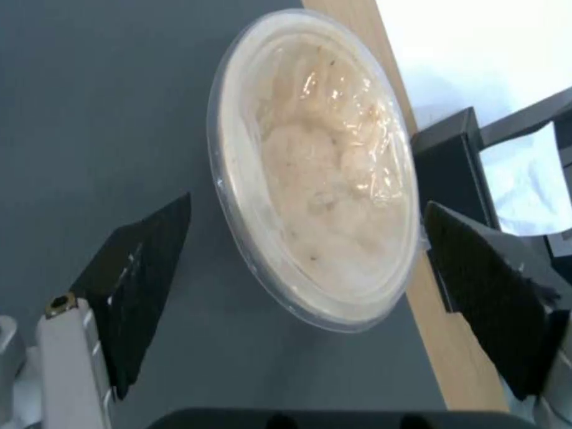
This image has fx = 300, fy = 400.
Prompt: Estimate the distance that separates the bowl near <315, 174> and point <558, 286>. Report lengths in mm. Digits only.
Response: 170

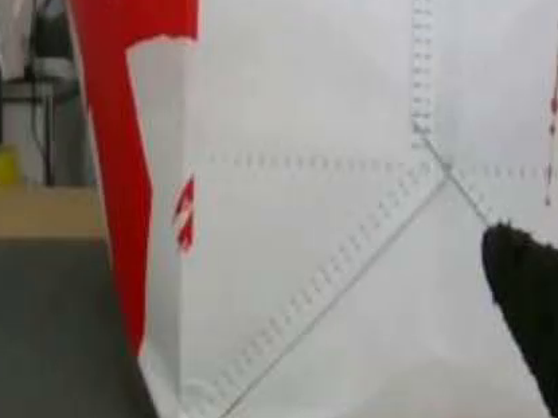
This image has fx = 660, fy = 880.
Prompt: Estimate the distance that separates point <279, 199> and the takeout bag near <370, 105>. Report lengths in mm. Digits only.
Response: 45

